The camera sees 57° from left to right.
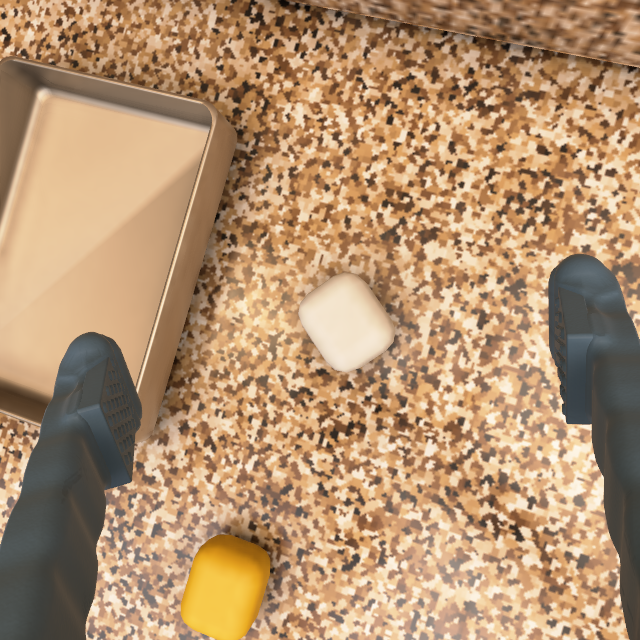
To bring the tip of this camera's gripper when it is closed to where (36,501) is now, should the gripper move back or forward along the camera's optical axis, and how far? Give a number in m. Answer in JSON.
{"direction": "back", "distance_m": 0.062}

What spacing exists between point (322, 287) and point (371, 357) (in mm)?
41

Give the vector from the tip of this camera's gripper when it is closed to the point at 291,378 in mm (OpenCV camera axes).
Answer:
(-19, 25, 133)

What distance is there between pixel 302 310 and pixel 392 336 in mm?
45

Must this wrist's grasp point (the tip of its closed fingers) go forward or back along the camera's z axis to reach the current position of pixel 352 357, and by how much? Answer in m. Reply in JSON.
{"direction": "forward", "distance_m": 0.096}

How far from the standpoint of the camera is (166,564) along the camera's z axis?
12.53 inches

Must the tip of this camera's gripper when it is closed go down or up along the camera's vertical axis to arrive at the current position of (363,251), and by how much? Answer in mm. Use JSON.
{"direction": "up", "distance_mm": 42}

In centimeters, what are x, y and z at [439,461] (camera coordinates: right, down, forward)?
(6.0, 7.1, 29.4)

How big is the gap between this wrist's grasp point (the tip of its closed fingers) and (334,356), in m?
0.10

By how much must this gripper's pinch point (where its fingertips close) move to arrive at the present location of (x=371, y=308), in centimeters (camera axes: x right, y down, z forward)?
(2.0, -1.2, 9.6)

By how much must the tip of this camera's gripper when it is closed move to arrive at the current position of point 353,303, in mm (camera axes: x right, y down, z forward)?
(12, -14, 95)

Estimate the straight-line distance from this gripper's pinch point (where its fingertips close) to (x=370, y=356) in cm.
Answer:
10.1

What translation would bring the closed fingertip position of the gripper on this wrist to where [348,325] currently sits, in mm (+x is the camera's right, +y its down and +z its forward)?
(9, -4, 95)

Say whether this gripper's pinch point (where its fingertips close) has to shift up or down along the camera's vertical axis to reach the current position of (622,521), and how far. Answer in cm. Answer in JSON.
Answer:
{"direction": "down", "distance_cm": 2.7}

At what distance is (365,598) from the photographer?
0.30m

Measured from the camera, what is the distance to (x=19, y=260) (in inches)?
13.25

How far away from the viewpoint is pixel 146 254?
322 mm

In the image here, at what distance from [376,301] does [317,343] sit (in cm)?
3.5

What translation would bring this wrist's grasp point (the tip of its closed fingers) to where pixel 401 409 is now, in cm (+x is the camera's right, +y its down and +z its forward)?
(3.8, 4.0, 12.1)

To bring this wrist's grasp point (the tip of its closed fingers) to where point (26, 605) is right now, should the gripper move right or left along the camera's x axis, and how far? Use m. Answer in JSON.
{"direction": "left", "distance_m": 0.050}
